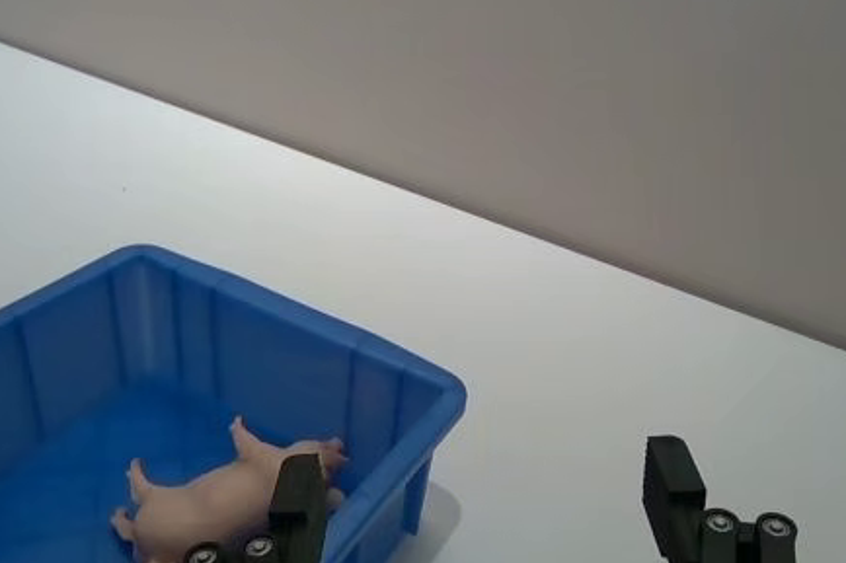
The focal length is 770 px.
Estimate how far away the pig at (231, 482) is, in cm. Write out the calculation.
Real span: about 8.6 cm
Edges: (118, 534), (320, 442)
Span in pixels = sqrt((320 - 118)^2 + (534 - 442)^2) = 222 px
Distance = focal length * real span / span in pixels = 770 * 8.6 / 222 = 29.8 cm
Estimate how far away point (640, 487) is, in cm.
37.2
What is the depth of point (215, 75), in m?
0.655
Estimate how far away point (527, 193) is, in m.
0.575
